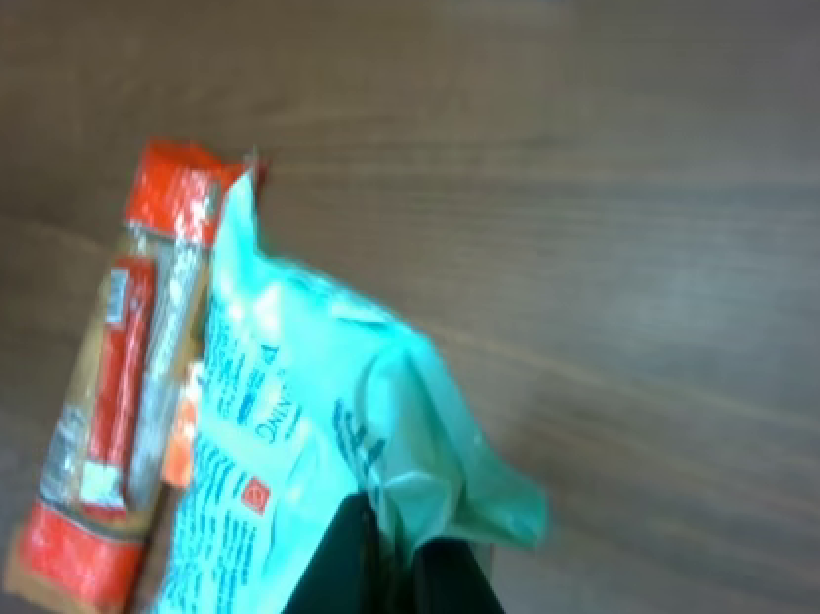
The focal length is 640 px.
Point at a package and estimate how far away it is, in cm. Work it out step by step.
Location: (76, 555)
Edges: (57, 611), (211, 157)
Apparent size = sqrt((211 - 57)**2 + (611 - 157)**2) = 479 px
Physical size ~ 29.8 cm
Depth = focal length * physical size / apparent size = 640 * 29.8 / 479 = 39.8 cm
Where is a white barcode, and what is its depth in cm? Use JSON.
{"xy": [119, 281], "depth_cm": 39.1}
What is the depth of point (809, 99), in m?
0.33
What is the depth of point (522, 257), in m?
0.36
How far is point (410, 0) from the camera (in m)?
0.41
